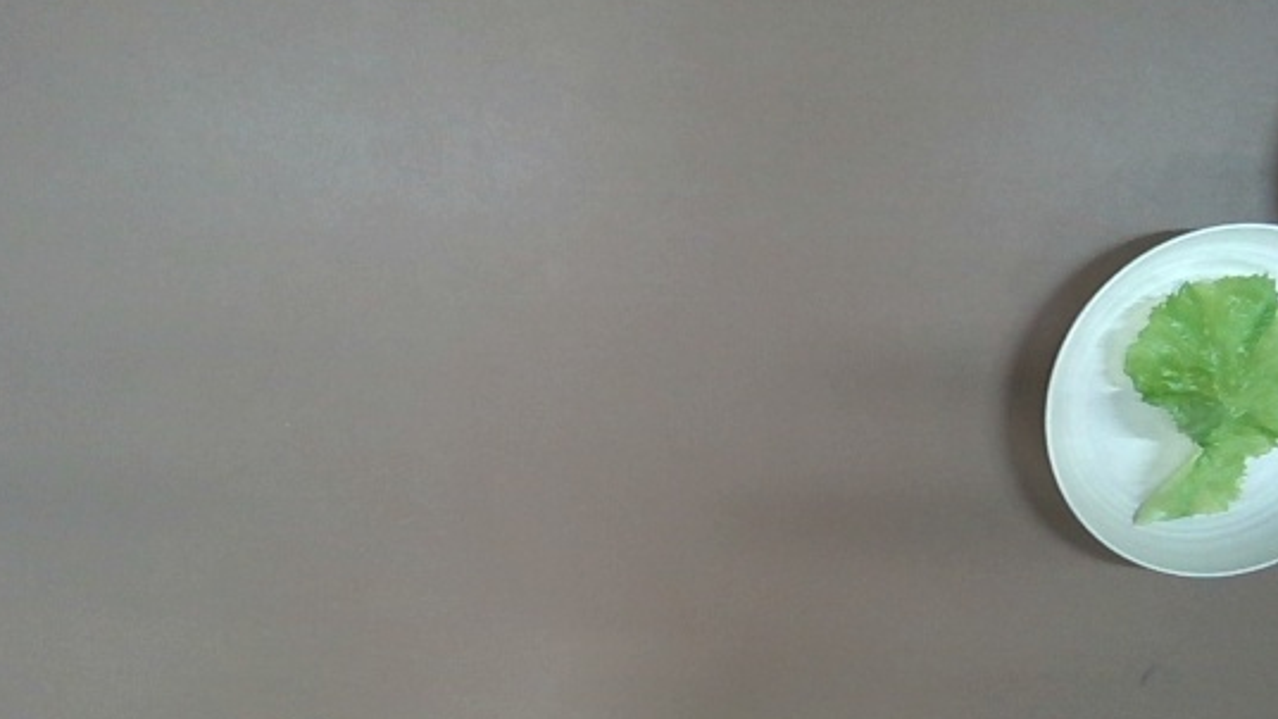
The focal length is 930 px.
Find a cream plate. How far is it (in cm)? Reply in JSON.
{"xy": [1114, 444], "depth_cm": 60.3}
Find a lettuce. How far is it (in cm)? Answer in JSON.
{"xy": [1224, 360], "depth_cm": 57.5}
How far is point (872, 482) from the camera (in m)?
0.623
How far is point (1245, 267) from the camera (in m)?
0.571
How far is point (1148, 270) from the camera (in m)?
0.573
